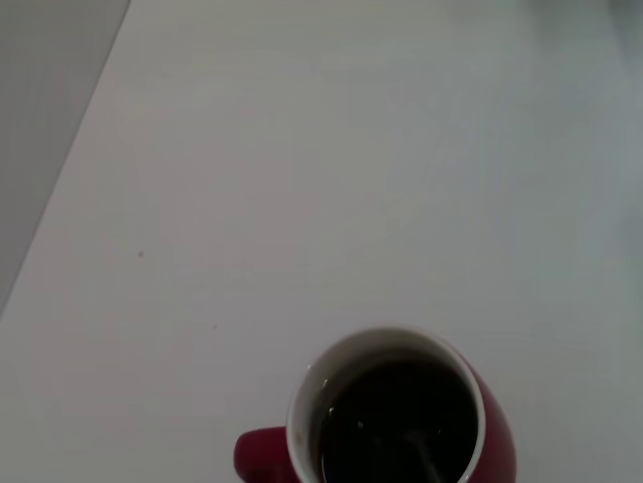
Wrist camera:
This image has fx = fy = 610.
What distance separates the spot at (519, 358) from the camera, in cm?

about 32.3 cm

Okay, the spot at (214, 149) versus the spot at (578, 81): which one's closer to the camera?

the spot at (578, 81)

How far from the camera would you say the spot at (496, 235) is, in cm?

about 36.4 cm

